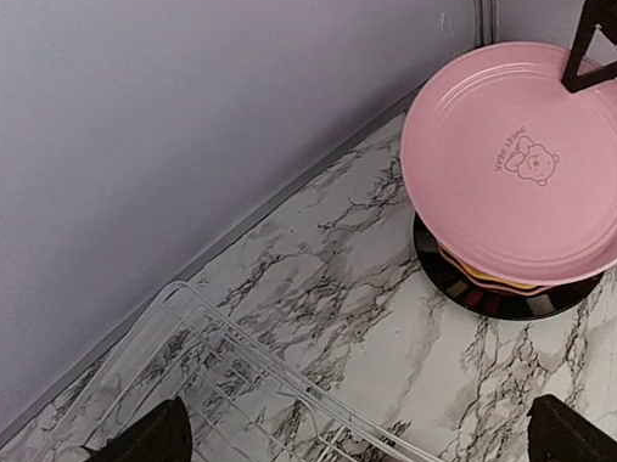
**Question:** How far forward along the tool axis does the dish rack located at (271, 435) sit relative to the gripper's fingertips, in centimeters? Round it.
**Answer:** 18 centimeters

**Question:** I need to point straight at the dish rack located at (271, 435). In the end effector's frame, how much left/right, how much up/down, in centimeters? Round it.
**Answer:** left by 8 centimeters, then down by 26 centimeters

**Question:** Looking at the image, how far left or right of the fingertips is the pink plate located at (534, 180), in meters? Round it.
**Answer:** right by 0.13 meters

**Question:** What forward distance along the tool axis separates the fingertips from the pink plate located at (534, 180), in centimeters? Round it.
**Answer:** 21 centimeters

